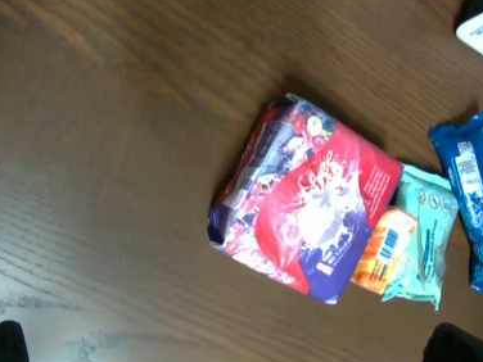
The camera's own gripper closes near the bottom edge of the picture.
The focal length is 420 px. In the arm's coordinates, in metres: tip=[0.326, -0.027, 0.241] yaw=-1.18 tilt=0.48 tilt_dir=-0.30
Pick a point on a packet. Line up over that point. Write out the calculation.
Packet: pixel (464, 141)
Where the gripper would land: (120, 213)
Error right in the picture ~ 0.314 m
Error up in the picture ~ 0.064 m
Picture right, in the arm's axes = (cos(yaw), sin(yaw)) = (cos(-1.18), sin(-1.18)) = (0.381, -0.925)
Picture up, in the arm's axes = (-sin(yaw), cos(yaw)) = (0.925, 0.381)
Move = error right * picture right + error up * picture up = 0.314 * (0.381, -0.925) + 0.064 * (0.925, 0.381) = (0.179, -0.266) m
New position = tip + move = (0.326, -0.027) + (0.179, -0.266) = (0.505, -0.293) m
Length of the move = sqrt(0.179**2 + (-0.266)**2) = 0.321 m
Already lined up (within 0.02 m)? 0.321 >= 0.02, so no
